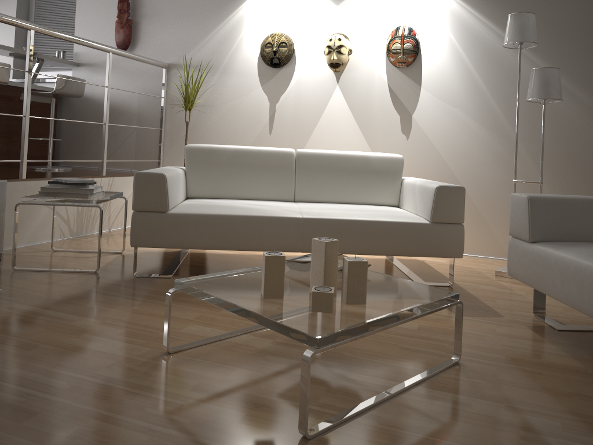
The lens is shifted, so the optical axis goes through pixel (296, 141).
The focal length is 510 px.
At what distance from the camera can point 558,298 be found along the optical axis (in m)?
1.97

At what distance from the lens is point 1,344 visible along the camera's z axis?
1771 mm

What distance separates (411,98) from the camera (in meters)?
4.01

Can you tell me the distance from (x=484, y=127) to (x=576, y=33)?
0.90 metres

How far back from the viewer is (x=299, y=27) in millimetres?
4364

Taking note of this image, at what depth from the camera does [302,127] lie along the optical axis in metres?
4.32

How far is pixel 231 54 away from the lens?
4.59 m

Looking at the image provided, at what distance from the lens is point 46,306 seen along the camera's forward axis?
86.5 inches

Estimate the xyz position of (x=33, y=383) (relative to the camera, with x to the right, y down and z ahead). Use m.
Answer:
(-0.78, 0.72, 1.50)

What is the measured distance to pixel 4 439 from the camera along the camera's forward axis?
1215 mm

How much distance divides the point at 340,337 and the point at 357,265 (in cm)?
29

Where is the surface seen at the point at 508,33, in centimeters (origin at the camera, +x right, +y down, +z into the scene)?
(135, -68, 323)

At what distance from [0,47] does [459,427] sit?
4.54 metres

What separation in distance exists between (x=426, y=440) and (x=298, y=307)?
48 cm

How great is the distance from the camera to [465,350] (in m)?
1.92

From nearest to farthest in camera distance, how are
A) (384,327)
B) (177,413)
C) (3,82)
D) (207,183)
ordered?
(177,413) → (384,327) → (207,183) → (3,82)

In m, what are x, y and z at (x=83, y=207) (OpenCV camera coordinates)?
(-1.63, 0.51, 3.88)

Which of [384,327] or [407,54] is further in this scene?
[407,54]

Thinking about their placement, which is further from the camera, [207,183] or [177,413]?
[207,183]

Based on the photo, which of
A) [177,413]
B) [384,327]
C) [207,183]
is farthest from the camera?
[207,183]

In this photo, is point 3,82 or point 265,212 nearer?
point 265,212

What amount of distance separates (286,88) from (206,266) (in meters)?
1.85

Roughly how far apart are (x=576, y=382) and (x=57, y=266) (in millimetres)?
2591
